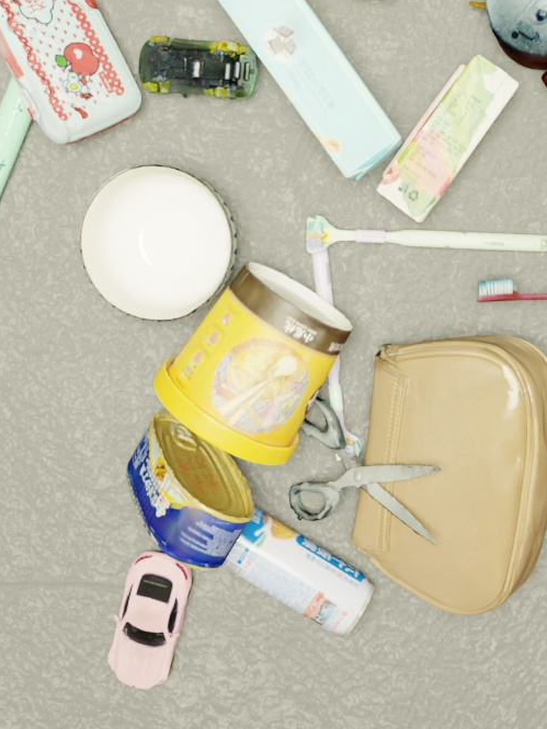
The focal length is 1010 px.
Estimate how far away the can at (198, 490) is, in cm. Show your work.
Opposite edges: (129, 458), (244, 529)
Physical span ≈ 10.2 cm
Apparent span = √((244 − 129)² + (529 − 458)²) = 135 px
Depth = focal length × physical span ÷ apparent span = 1010 × 10.2 ÷ 135 = 76.3 cm
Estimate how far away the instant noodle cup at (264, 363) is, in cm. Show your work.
Opposite edges: (302, 284), (207, 442)
Physical span ≈ 13.7 cm
Apparent span = √((302 − 207)² + (442 − 284)²) = 184 px
Depth = focal length × physical span ÷ apparent span = 1010 × 13.7 ÷ 184 = 75.2 cm
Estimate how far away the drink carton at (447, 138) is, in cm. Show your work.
Opposite edges: (498, 66), (396, 208)
Physical span ≈ 12.9 cm
Apparent span = √((498 − 396)² + (208 − 66)²) = 175 px
Depth = focal length × physical span ÷ apparent span = 1010 × 12.9 ÷ 175 = 74.5 cm
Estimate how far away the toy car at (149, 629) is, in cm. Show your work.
Opposite edges: (164, 553), (132, 687)
Physical span ≈ 11.4 cm
Apparent span = √((164 − 132)² + (687 − 553)²) = 138 px
Depth = focal length × physical span ÷ apparent span = 1010 × 11.4 ÷ 138 = 83.4 cm
